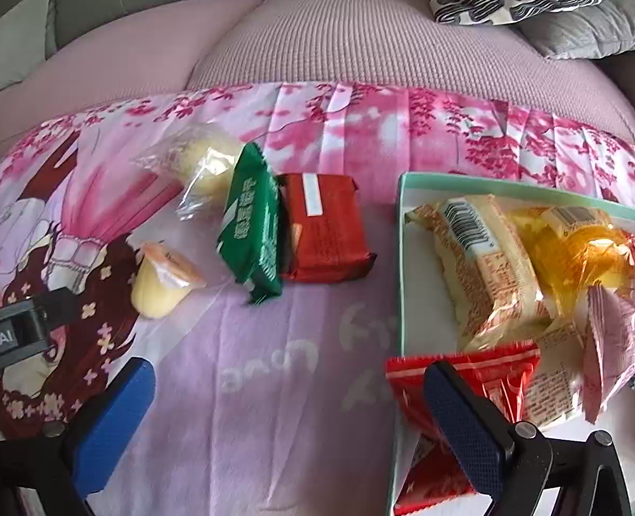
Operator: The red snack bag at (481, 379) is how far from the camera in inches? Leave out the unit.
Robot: 4.5
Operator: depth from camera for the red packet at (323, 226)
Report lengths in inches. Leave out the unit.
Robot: 6.9
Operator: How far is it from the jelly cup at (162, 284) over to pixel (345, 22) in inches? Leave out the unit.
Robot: 16.5
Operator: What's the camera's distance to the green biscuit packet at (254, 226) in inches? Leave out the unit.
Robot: 6.3
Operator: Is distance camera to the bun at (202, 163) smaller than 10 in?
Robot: Yep.
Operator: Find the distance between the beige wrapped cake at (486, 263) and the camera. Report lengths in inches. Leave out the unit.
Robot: 5.6
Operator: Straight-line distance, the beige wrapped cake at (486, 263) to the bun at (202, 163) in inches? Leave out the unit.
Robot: 6.6
